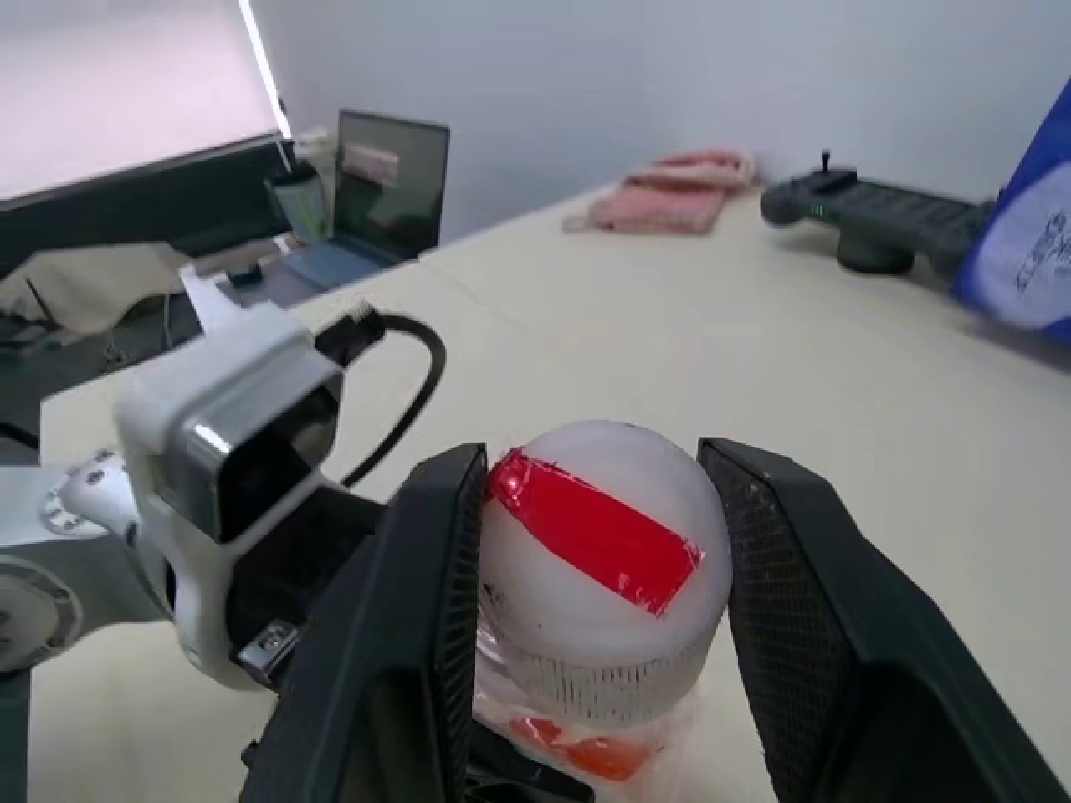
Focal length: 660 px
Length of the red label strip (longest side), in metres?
0.029m
